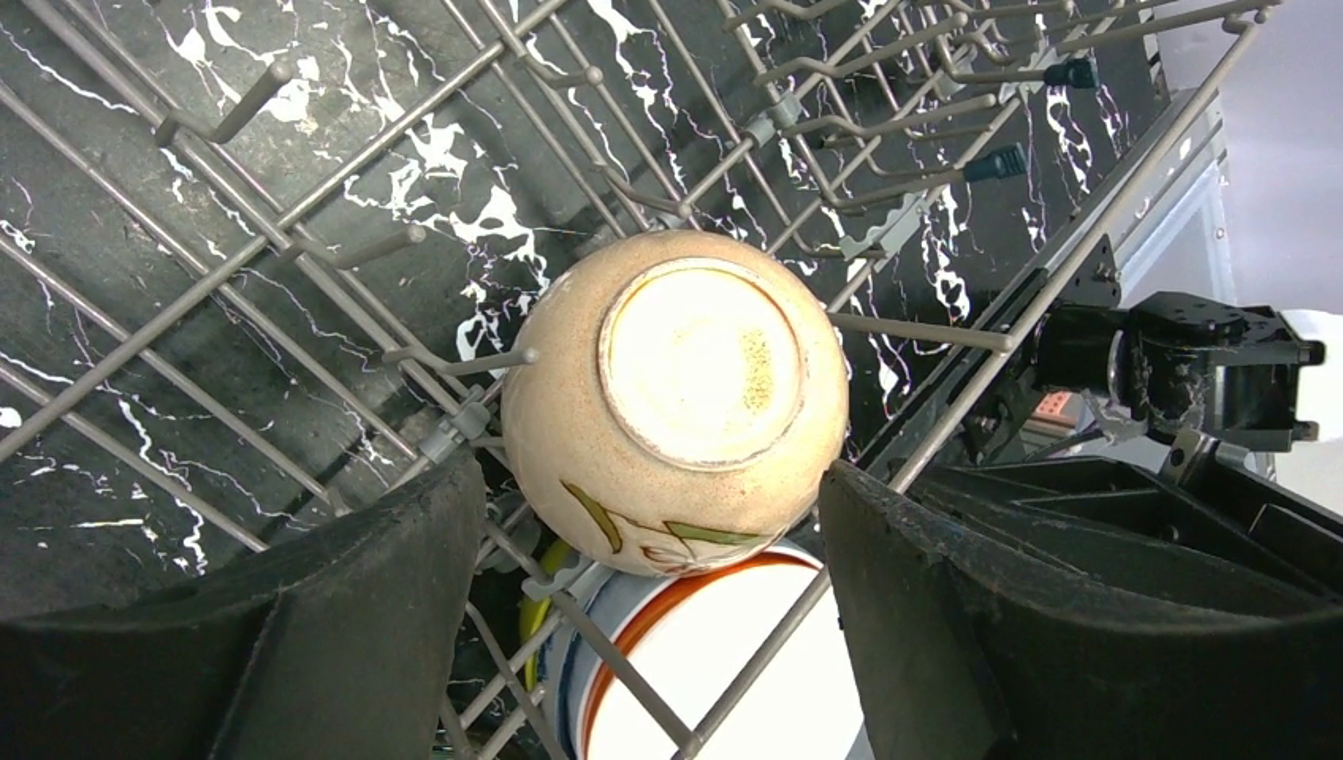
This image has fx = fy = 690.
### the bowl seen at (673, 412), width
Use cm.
10 cm.

